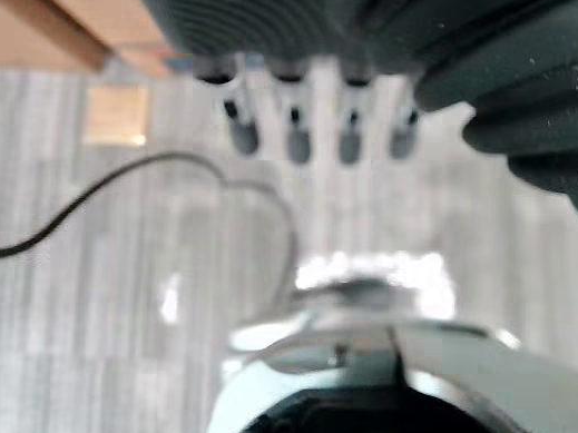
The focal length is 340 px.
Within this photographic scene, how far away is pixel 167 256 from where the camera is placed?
0.57 metres

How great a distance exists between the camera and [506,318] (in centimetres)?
52.7

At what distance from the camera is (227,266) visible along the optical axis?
0.56 meters

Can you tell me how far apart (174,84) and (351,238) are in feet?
1.41

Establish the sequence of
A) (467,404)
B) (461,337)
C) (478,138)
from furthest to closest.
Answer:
(461,337), (478,138), (467,404)

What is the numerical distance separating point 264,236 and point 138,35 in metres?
0.37

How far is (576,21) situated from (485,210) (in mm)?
582

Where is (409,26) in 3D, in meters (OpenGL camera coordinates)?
(0.023, 0.036, -0.063)

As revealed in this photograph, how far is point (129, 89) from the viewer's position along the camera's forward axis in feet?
2.11

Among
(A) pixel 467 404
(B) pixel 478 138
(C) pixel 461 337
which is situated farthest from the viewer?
(C) pixel 461 337

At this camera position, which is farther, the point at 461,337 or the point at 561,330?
the point at 561,330

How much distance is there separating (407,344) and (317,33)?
0.08 meters

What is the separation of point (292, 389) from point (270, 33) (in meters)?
0.08

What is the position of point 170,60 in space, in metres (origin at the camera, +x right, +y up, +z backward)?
(-0.203, 0.269, -0.603)

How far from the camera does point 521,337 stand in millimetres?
521

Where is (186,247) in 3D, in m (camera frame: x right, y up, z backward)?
(-0.170, -0.053, -0.571)

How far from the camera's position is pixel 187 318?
0.55 meters

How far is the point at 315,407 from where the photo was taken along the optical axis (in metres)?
0.07

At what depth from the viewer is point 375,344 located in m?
0.07

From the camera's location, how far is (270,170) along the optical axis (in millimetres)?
596

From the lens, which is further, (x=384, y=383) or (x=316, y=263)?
(x=316, y=263)

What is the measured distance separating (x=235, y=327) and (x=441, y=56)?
1.751 ft

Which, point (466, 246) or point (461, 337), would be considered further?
point (466, 246)
